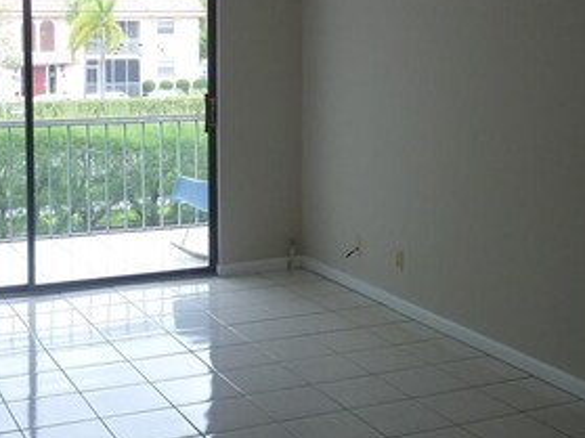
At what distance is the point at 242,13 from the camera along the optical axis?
5828mm

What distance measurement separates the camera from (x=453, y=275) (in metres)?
4.90

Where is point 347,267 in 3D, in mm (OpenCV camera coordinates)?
(330, 287, 5885)

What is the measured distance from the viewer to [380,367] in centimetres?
452

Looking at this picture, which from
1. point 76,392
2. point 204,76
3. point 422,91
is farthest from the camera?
point 204,76

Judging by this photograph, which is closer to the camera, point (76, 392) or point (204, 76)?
point (76, 392)

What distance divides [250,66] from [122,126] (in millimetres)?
1216

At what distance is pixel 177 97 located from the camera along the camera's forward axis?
6.70 metres

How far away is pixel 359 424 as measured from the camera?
3.88m

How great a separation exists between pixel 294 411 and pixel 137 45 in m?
3.16

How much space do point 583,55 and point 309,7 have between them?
2.36m

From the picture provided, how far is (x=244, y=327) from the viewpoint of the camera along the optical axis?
16.6 feet

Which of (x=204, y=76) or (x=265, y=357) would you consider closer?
(x=265, y=357)

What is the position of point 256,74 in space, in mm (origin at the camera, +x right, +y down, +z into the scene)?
(-228, -925, 5961)

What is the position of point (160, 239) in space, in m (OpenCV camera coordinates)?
(-0.98, 0.15, 6.97)

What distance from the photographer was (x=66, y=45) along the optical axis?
584cm

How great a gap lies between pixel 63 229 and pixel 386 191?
265 centimetres

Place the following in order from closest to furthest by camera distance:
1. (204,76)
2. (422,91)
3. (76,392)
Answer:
(76,392), (422,91), (204,76)

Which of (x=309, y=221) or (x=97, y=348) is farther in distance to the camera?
(x=309, y=221)

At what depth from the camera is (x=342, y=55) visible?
222 inches

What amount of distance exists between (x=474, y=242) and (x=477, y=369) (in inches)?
24.2

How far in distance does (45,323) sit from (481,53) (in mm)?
2668

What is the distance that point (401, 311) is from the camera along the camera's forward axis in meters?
5.35
